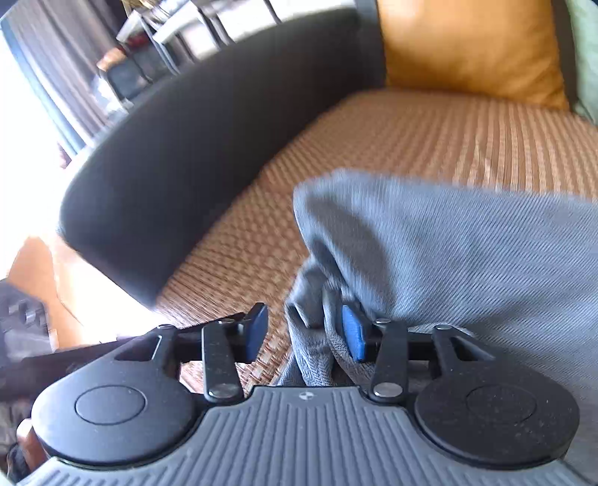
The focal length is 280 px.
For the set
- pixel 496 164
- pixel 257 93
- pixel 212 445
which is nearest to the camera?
pixel 212 445

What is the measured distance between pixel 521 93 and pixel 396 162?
351 millimetres

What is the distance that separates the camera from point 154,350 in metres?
0.077

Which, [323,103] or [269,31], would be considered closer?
[269,31]

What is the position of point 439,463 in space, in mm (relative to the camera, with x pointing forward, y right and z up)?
(36, 24, -38)

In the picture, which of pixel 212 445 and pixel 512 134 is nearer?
pixel 212 445

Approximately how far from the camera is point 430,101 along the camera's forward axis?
520mm

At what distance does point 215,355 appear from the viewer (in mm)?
74

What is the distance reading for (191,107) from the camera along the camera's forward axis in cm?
37.3

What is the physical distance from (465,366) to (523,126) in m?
0.546

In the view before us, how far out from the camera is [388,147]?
0.434 m

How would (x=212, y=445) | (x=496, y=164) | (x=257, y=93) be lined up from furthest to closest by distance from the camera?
1. (x=257, y=93)
2. (x=496, y=164)
3. (x=212, y=445)

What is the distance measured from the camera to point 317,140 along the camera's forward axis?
1.732ft

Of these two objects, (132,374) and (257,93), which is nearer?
(132,374)

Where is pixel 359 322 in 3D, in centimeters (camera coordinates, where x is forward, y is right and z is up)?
(10.3, 2.0, -2.6)

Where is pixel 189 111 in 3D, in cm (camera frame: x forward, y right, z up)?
(37.3, -18.6, 22.5)

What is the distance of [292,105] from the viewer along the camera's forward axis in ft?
1.700

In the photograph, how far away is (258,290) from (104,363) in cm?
28.3

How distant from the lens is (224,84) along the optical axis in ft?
1.310

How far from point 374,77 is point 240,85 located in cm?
39.3

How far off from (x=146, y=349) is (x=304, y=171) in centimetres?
42.5

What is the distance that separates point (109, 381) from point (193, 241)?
423 mm

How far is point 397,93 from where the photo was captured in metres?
0.588
